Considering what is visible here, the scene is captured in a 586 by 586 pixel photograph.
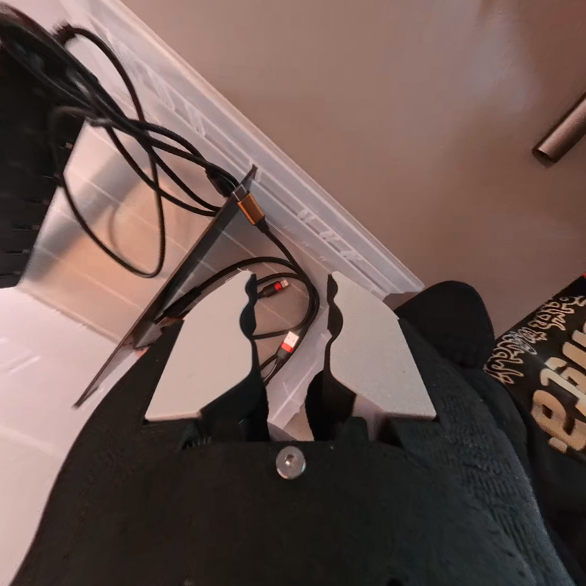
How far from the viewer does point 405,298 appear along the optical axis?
28.2cm

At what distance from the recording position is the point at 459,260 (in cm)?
28.6

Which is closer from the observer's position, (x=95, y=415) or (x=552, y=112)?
(x=95, y=415)

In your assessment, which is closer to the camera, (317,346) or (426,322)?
(317,346)

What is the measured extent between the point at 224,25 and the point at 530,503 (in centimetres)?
32.2

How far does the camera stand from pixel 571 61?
266 mm

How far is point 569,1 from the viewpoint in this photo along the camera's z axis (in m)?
0.253

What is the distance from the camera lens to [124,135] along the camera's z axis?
0.666ft

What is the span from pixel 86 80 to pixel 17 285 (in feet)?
0.627

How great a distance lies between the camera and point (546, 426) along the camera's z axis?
283 mm

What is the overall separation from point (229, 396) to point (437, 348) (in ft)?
0.935

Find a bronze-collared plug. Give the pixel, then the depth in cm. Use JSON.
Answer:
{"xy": [250, 206], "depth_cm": 16.7}

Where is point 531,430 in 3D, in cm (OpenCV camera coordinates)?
(21.1, 12.2, 21.8)

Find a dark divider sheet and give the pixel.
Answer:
[190,263]

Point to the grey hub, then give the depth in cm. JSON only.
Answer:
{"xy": [564, 139], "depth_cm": 26.5}

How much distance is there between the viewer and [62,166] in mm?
164

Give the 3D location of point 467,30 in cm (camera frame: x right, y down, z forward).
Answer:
(17.0, -25.6, 24.0)

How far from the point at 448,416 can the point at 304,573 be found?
45 millimetres

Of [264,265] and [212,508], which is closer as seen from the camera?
[212,508]

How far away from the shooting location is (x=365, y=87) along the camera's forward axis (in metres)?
0.233
